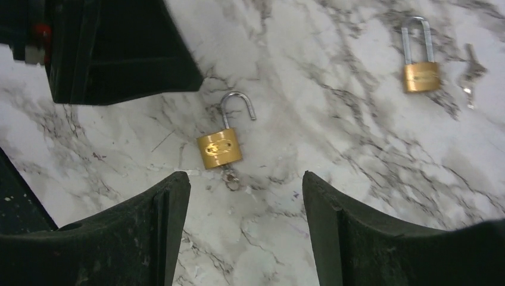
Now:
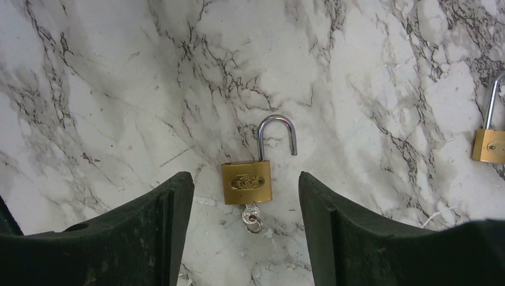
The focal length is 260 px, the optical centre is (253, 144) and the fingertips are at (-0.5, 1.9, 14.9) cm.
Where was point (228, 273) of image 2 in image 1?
[221, 231]
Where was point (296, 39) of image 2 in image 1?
[237, 32]
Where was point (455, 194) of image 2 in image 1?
[401, 126]
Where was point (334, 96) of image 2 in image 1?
[277, 67]
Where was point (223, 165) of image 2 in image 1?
[198, 138]
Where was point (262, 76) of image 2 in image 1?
[216, 65]
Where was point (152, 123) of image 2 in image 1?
[140, 119]
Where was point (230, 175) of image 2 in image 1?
[205, 144]
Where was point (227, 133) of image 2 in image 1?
[198, 114]
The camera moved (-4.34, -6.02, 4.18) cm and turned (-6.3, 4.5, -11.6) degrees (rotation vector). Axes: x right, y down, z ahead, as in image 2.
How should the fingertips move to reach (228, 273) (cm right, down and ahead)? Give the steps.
Same point in image 1: (221, 231)
Lens distortion: small
Without the rotation = (221, 231) rotated by (6.3, -4.5, 11.6) degrees = (187, 191)
Parallax in y = 191 - 273 = -82 px
Pixels from centre = 191 - 144 = 47 px
Depth = (focal length * move down - pixels from centre * move ahead) / parallax = (260 * (-6.02) - 47 * 4.18) / (-82) = (-1565.2 - 196.46) / (-82) = -1761.66 / (-82) = 21.5 cm
Right of the camera = (x - centre x) * depth / focal length = (228 - 253) * 21.5 / 260 = -2.1 cm
Down from the camera = (y - centre y) * depth / focal length = (273 - 144) * 21.5 / 260 = 10.7 cm
Offset = (right, down, depth) - fingertips = (-2.1, 10.7, 21.5) - (-0.5, 1.9, 14.9) = (-1.6, 8.8, 6.6) cm
Is that point where the fingertips would close? no
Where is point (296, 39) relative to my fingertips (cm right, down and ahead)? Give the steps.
Same point in image 1: (237, 32)
Lens distortion: small
Without the rotation = (237, 32) rotated by (6.3, -4.5, 11.6) degrees = (242, -7)
Parallax in x = 242 - 296 = -54 px
Pixels from centre = 242 - 253 = -11 px
Depth = (focal length * move right - pixels from centre * move ahead) / parallax = (260 * (-4.34) - (-11) * 4.18) / (-54) = (-1128.4 - (-45.98)) / (-54) = -1082.42 / (-54) = 20.0 cm
Right of the camera = (x - centre x) * depth / focal length = (296 - 253) * 20.0 / 260 = 3.3 cm
Down from the camera = (y - centre y) * depth / focal length = (39 - 144) * 20.0 / 260 = -8.1 cm
Offset = (right, down, depth) - fingertips = (3.3, -8.1, 20.0) - (-0.5, 1.9, 14.9) = (3.8, -10.0, 5.1) cm
Is that point where the fingertips would close? no
